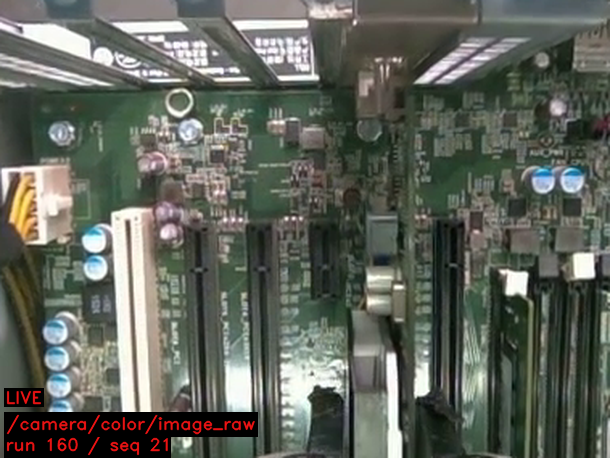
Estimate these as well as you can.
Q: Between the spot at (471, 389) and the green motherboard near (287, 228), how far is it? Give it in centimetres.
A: 8.4
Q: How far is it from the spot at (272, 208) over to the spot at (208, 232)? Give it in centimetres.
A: 2.3
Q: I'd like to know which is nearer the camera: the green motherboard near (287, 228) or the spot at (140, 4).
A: spot at (140, 4)
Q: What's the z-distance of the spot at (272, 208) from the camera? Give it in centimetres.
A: 21.2
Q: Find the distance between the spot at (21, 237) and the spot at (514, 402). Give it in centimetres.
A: 16.5
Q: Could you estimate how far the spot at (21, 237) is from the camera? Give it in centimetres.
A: 18.2
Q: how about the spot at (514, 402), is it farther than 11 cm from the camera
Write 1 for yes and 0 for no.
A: 1
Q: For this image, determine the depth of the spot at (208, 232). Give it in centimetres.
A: 21.2
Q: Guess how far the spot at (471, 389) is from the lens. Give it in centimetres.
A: 21.5
